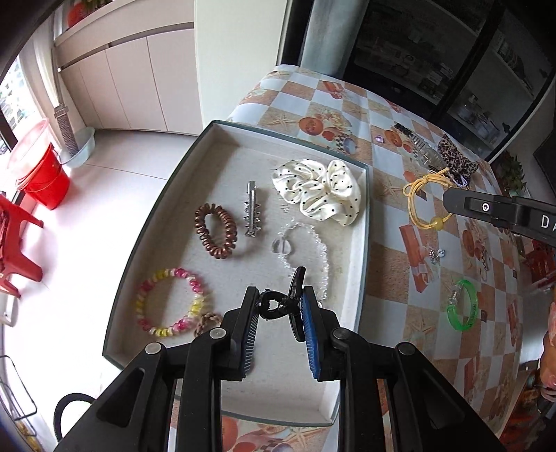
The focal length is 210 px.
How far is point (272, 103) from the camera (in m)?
0.330
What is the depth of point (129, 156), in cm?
91.3
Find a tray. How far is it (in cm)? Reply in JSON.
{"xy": [230, 154], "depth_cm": 25.9}
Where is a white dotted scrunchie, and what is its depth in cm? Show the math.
Position in the image: (325, 192)
Edge pixels: (278, 191), (360, 193)
Span in the image = √((360 − 278)² + (193 − 191)²) = 82 px
Real span ≈ 8.7 cm
Depth = focal length × real span ÷ span in the image = 210 × 8.7 ÷ 82 = 22.3 cm
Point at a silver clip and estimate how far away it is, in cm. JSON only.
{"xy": [252, 208], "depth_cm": 22.2}
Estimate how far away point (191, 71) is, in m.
0.590
